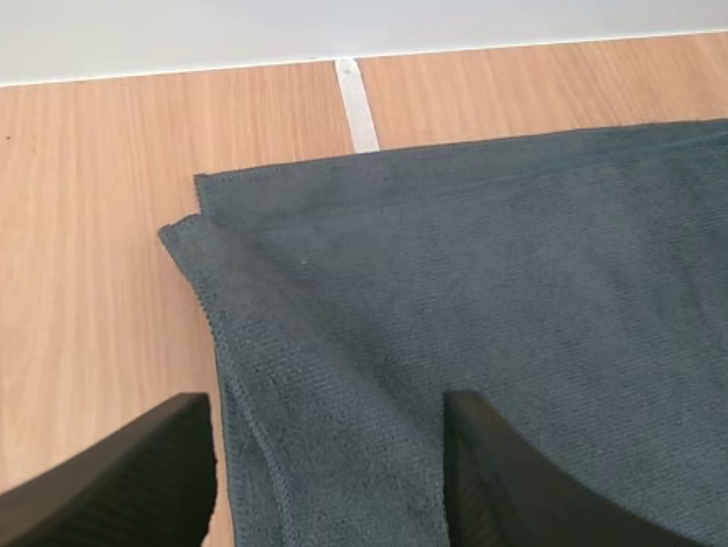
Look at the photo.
<question>Tell me the distance between the camera and pixel (x=690, y=119). (Unit: cm) Digits only.</question>
<answer>33.4</answer>
<question>Tell me the distance between the camera and pixel (x=289, y=488). (Unit: cm) Digits only.</question>
<answer>25.1</answer>
<question>Tell me the distance between the camera and pixel (x=163, y=58). (Unit: cm) Digits only.</question>
<answer>29.4</answer>
<question>Tell me the distance between the camera and pixel (x=485, y=129). (Unit: cm) Digits only.</question>
<answer>31.5</answer>
<question>Tell me the distance between the camera and pixel (x=351, y=244). (Unit: cm) Digits only.</question>
<answer>28.3</answer>
